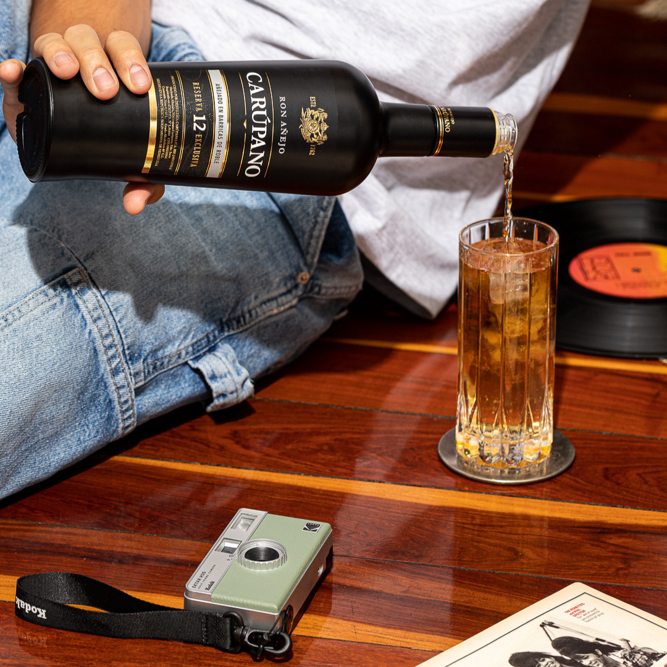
Tell me how far it is between the black glass bottle at pixel 240,128 and the camera lens at pixel 262,555. I need it in mm.
Answer: 256
What's the distance from my viewpoint to the black glass bottle (mm)?
Answer: 760
What's the camera's distance to the strap buckle (mm)?
Answer: 717
Please report the distance between the lens and pixel 583,254. I need it in mm.
Answer: 1157
The strap buckle at pixel 261,638 is how far from the film camera at pixel 263,568 (mm)?
Answer: 42
how far away is the tall highball glass at pixel 506,343 from the metal coaster at pixel 508,474
I need it in mm.
Answer: 103
Tell me whether the metal coaster is closer to the camera than the camera lens at pixel 262,555. Yes or no?
Answer: no
